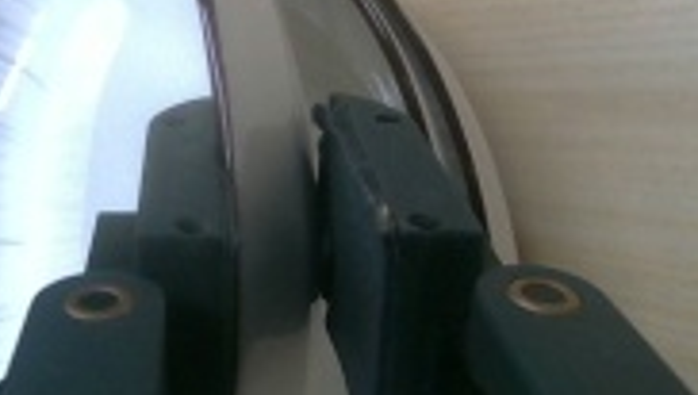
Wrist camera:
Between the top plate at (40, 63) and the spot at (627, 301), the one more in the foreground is the spot at (627, 301).
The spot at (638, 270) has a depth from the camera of 14.5 centimeters.
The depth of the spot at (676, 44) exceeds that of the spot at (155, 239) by 6.7 centimeters.
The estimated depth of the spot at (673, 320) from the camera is 14.1 centimeters.
